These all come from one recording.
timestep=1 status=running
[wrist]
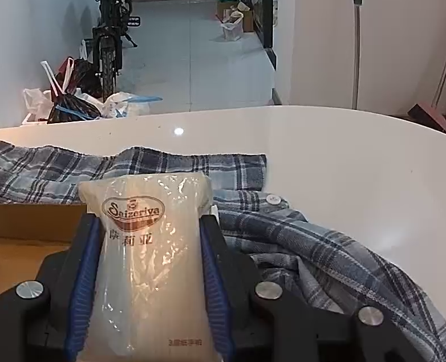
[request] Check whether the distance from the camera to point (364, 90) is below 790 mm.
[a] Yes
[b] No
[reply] b
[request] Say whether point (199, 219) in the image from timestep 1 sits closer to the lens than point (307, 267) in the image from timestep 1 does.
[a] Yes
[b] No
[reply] a
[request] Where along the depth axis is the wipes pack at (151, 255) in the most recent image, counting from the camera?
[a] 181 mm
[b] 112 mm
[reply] b
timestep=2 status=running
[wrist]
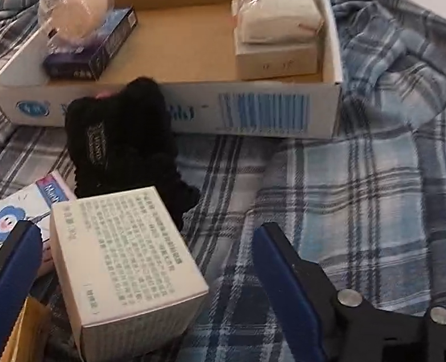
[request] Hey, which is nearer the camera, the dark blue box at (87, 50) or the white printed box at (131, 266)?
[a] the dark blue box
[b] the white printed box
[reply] b
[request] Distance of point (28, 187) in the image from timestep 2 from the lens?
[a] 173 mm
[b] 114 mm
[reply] a
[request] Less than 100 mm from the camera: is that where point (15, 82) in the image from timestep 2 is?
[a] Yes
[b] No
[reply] b
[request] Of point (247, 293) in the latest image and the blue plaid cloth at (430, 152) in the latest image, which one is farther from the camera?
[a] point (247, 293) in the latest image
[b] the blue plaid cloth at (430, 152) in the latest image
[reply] b
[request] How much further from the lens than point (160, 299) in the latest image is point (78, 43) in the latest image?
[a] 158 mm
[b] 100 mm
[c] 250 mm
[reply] a
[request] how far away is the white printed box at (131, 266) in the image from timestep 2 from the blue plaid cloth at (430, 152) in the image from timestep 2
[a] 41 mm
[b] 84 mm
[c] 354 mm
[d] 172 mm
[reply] d
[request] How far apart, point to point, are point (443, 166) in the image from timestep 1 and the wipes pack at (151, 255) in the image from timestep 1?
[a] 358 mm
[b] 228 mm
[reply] a
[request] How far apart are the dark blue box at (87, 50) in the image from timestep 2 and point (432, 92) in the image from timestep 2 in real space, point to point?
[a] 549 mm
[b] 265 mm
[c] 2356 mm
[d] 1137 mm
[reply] b
